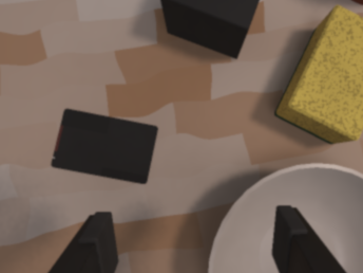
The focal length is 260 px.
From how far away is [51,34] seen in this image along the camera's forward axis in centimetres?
25.5

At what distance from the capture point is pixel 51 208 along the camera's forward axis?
0.237m

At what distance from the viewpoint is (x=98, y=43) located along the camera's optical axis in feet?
0.825

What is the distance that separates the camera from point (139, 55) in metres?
0.248

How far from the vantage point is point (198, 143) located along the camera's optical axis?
235 millimetres

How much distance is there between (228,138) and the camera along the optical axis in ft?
0.768

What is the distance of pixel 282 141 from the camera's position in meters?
0.231

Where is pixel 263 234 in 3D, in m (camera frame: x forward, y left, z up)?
(0.218, -0.074, -0.087)

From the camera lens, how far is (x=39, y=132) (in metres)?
0.245

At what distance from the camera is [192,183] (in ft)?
0.759
